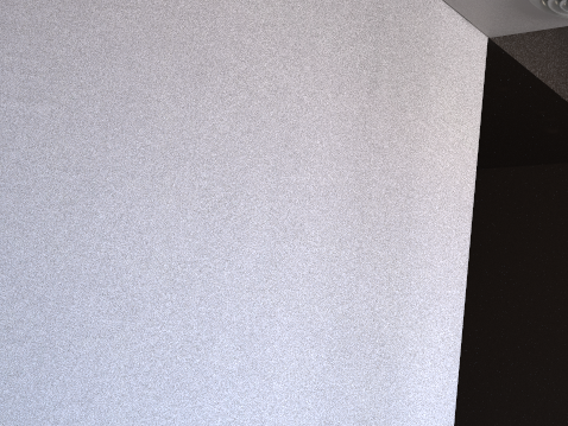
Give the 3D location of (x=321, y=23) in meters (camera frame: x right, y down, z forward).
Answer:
(0.10, -0.52, 2.92)

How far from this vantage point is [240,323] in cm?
260

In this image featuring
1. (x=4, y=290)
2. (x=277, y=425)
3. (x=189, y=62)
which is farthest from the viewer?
(x=277, y=425)

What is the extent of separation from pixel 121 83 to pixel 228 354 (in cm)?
70

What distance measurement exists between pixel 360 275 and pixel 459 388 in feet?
7.52

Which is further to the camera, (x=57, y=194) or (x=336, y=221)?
(x=336, y=221)

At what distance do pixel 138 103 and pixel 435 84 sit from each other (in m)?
1.31

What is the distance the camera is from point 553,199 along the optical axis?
5.03 meters

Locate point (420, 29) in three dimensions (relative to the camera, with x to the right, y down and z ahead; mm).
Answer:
(428, -577, 3325)

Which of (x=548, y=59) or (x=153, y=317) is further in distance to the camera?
(x=548, y=59)

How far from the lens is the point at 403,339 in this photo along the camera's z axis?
318cm

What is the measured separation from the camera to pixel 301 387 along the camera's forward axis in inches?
109

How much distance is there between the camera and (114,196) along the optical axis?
230 centimetres

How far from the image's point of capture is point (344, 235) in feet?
9.70

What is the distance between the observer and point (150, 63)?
7.87 ft

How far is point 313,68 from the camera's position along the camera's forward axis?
2.88 metres

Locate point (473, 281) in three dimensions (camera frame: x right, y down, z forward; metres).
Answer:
(0.95, 0.34, 5.20)

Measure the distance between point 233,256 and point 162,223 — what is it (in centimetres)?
25

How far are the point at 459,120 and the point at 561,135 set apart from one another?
1.32 meters

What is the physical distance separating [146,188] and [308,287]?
0.63 meters

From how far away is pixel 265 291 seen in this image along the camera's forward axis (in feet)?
8.78

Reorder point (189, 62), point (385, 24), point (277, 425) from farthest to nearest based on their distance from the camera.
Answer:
1. point (385, 24)
2. point (277, 425)
3. point (189, 62)

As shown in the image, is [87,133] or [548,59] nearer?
[87,133]
